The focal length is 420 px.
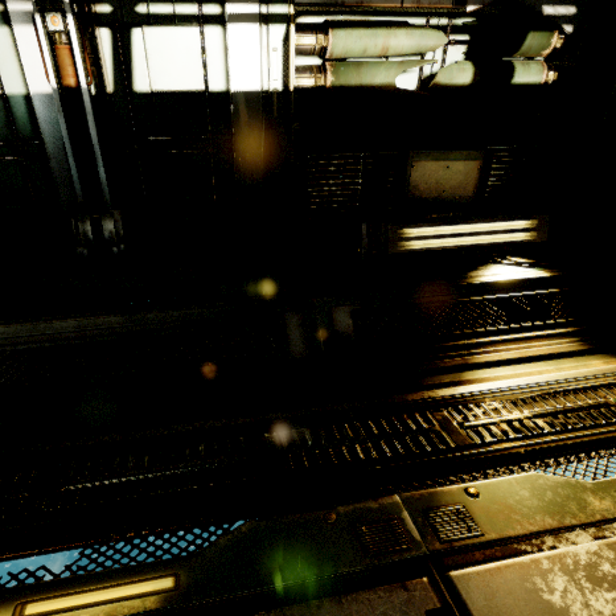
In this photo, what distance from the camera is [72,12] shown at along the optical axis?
357 centimetres

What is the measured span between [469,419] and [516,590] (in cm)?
109

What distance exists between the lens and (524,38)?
4.84 m

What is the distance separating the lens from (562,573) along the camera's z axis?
184cm

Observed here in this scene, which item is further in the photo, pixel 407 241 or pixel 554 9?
pixel 554 9

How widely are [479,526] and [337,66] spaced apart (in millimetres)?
4227

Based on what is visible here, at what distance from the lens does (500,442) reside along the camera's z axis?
253cm

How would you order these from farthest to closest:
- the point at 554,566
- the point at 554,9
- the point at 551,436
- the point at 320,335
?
1. the point at 554,9
2. the point at 320,335
3. the point at 551,436
4. the point at 554,566

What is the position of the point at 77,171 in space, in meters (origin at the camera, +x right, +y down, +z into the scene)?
(-2.19, -1.27, 3.98)

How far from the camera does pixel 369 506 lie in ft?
6.72

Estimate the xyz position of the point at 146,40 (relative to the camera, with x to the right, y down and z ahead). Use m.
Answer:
(-1.47, -2.36, 3.94)

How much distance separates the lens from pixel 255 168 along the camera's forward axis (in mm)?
4609

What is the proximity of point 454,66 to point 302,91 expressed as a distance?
1.61 meters

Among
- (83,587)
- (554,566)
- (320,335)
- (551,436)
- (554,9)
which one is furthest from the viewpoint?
(554,9)

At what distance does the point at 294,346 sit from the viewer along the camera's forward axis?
3.19m

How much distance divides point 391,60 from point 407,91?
1.36ft

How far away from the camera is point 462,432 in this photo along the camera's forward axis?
2612 mm

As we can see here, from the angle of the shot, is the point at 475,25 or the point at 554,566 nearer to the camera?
the point at 554,566

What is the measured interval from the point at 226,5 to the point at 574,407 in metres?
4.28

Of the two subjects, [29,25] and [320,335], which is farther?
[29,25]

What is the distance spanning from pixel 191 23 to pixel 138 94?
0.77 m

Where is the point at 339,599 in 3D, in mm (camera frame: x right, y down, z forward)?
(129, 1223, 1668)

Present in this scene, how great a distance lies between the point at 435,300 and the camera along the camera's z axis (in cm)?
358
